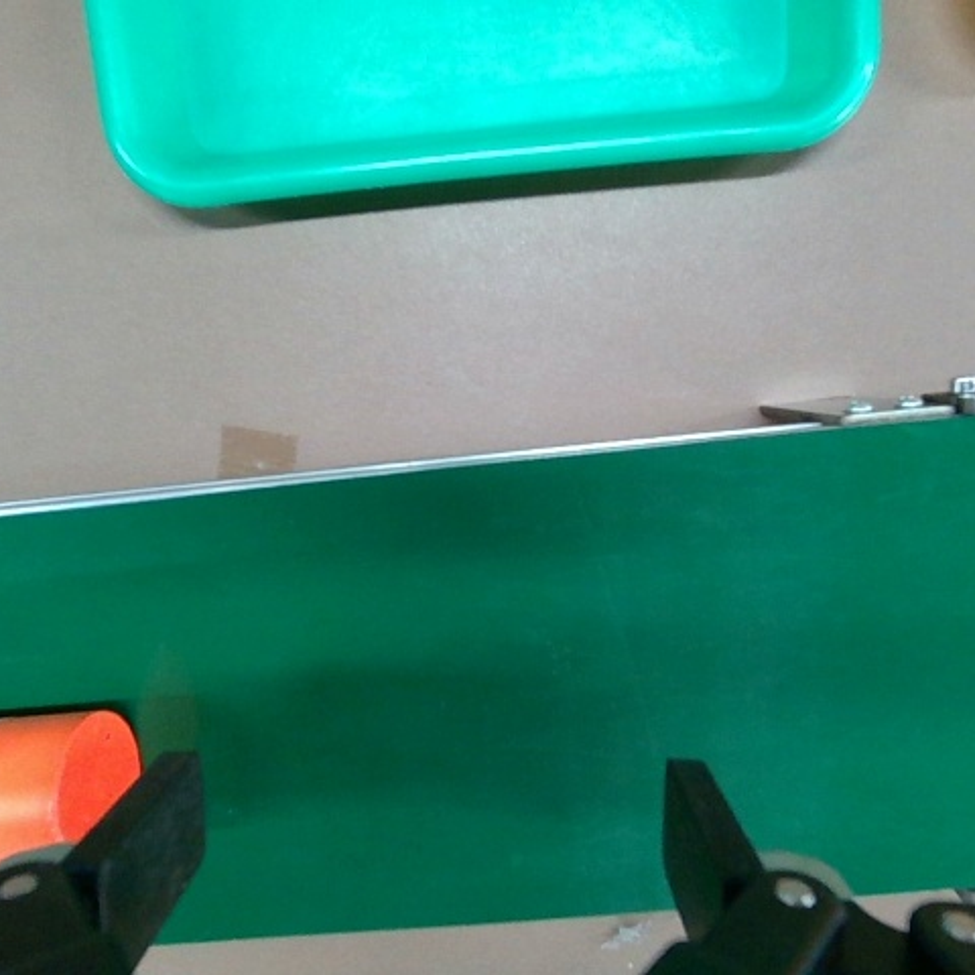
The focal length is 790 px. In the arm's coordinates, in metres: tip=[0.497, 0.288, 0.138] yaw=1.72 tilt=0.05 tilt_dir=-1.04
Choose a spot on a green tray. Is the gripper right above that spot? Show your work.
Green tray: at (232, 100)
Where the gripper would land: (466, 655)
Gap right in the picture ≈ -0.085 m
Gap up in the picture ≈ 0.183 m
Picture right, in the arm's axes = (cos(yaw), sin(yaw)) = (cos(1.72), sin(1.72)) = (-0.149, 0.989)
Picture up, in the arm's axes = (-sin(yaw), cos(yaw)) = (-0.989, -0.149)
Move = gap right · picture right + gap up · picture up = -0.085 · (-0.149, 0.989) + 0.183 · (-0.989, -0.149) = (-0.168, -0.111) m
New position = tip + move = (0.497, 0.288) + (-0.168, -0.111) = (0.329, 0.177) m
Length of the move = √((-0.168)² + (-0.111)²) = 0.201 m
Lined up (within 0.02 m)? 0.201 ≥ 0.02, so no
